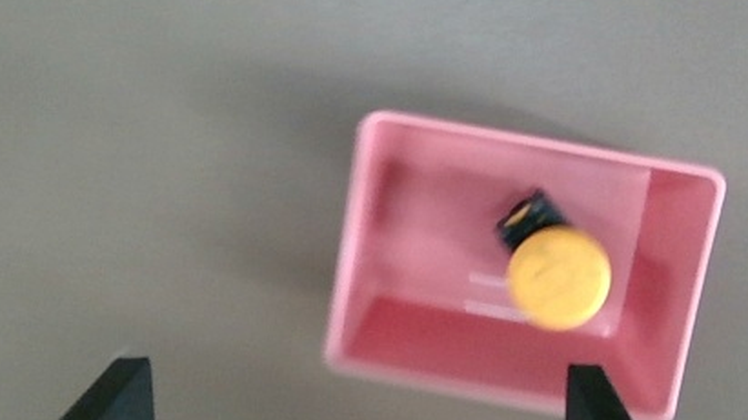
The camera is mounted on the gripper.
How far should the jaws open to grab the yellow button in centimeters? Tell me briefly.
In reality, the yellow button is 3.9 cm wide.
